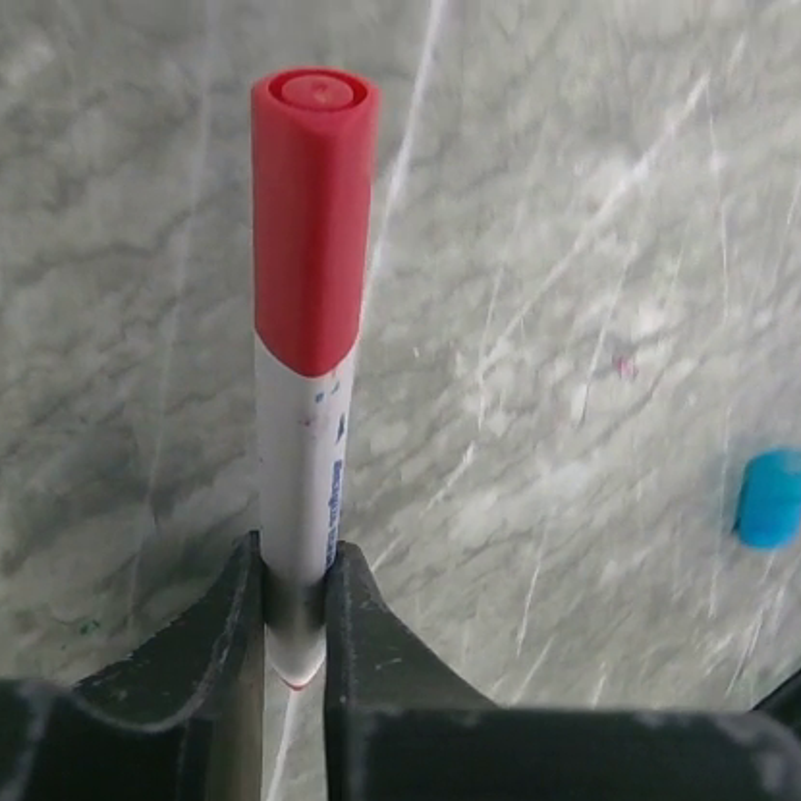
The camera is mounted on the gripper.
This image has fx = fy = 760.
**Question:** vertically in the picture, does the red cap at pixel x=311, y=114 go down or up to reach the blue cap at pixel x=778, y=477?
**Answer:** down

**Question:** Toward the red cap at pixel x=311, y=114: must the blue cap at pixel x=778, y=477 shift left or right in the frame?
**Answer:** left

**Question:** Looking at the red cap at pixel x=311, y=114, would the blue cap at pixel x=778, y=477 have to come closer to the camera or go farther from it to end up there?
**Answer:** closer

